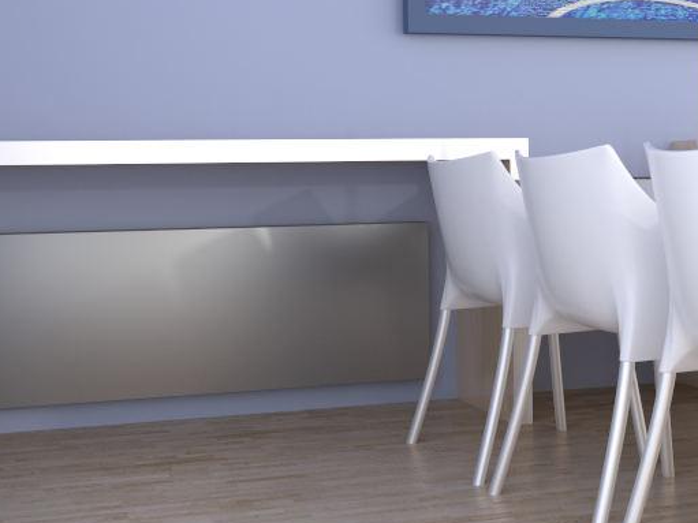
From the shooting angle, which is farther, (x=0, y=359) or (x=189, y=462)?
(x=0, y=359)

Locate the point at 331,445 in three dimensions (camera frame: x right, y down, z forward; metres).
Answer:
(-0.05, 0.50, 3.36)

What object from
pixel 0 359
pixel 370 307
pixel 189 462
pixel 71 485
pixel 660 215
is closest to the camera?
pixel 660 215

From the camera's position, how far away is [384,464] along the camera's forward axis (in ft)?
10.3

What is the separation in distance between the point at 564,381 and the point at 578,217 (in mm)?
1776

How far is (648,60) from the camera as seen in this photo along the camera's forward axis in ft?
13.6

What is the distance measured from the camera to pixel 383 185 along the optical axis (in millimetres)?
3905

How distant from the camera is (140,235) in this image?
362cm

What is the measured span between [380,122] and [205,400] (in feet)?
3.40

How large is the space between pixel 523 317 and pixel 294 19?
1371 millimetres

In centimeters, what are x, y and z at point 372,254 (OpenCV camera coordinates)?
(7, -2, 383)

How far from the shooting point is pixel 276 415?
379cm

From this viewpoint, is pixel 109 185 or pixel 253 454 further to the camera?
pixel 109 185

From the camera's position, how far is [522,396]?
2801 mm

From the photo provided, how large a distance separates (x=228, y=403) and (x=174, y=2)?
1.25 metres

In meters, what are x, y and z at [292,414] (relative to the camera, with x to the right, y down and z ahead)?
(-0.17, 0.47, 3.81)

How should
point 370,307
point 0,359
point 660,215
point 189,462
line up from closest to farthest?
point 660,215 < point 189,462 < point 0,359 < point 370,307

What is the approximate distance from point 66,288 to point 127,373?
12.2 inches

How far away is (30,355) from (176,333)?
0.42 m

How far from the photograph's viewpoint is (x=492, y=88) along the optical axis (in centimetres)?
399

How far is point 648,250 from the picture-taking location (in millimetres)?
2385

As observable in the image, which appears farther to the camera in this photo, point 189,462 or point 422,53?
point 422,53

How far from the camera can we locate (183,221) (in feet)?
12.2
